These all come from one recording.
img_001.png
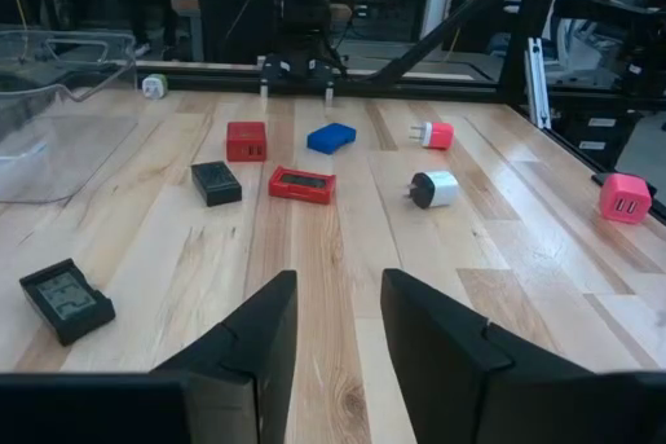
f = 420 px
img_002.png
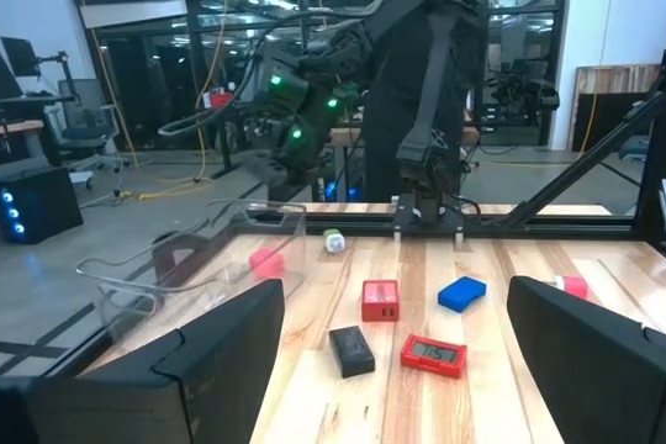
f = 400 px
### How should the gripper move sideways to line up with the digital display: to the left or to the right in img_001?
left

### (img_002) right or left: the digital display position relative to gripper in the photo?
right

